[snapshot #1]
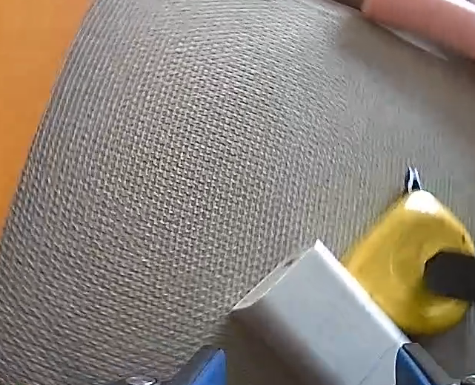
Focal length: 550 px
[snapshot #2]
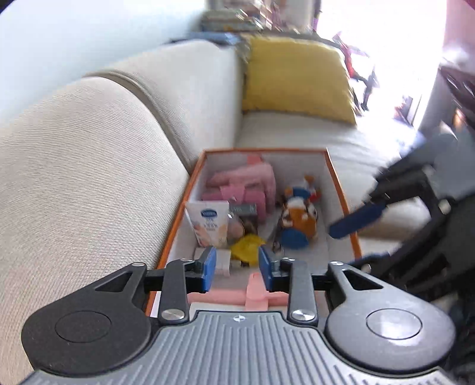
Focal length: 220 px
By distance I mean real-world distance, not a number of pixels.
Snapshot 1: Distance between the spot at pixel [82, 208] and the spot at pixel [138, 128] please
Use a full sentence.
As the crow flies, the spot at pixel [82, 208] to the spot at pixel [138, 128] is 3.9cm.
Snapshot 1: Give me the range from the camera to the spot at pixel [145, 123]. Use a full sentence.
The camera sees the spot at pixel [145, 123] at a depth of 21.7cm.
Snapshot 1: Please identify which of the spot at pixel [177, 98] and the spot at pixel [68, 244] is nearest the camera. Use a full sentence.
Comparing the spot at pixel [177, 98] with the spot at pixel [68, 244], the nearer to the camera is the spot at pixel [68, 244].
